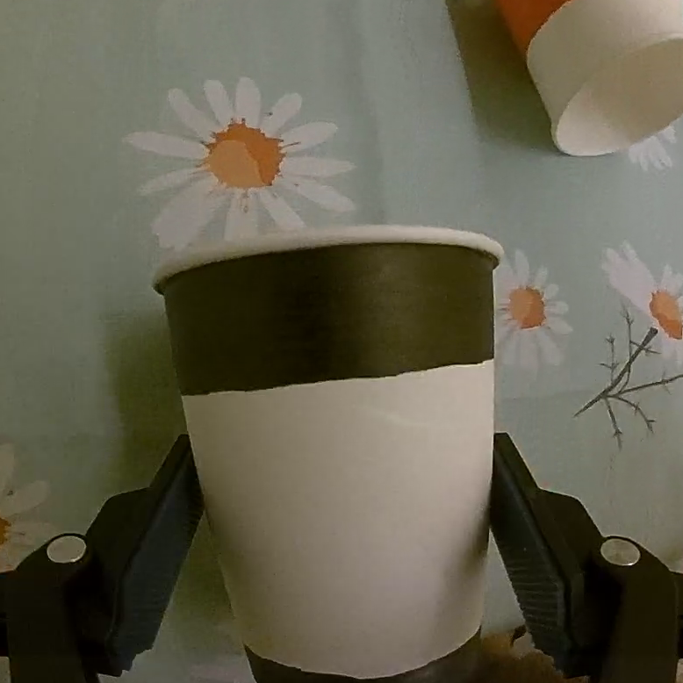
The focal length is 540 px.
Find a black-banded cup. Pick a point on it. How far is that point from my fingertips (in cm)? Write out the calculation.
Where the fingertips would meet: pixel (346, 451), depth ~ 13.1 cm
Black-banded cup: pixel (335, 357), depth ~ 8.4 cm
Ahead = object depth - fingertip depth = 8.4 - 13.1 = -4.7 cm
Right of the fingertips ~ -0.2 cm
Down from the fingertips ~ -2.7 cm
Straight-line distance = sqrt(ahead**2 + right**2 + down**2) = sqrt((-4.7)**2 + (-0.2)**2 + (-2.7)**2) = 5.4 cm
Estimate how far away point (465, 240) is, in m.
0.092
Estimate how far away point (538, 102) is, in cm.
20.1
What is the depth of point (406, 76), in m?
0.184
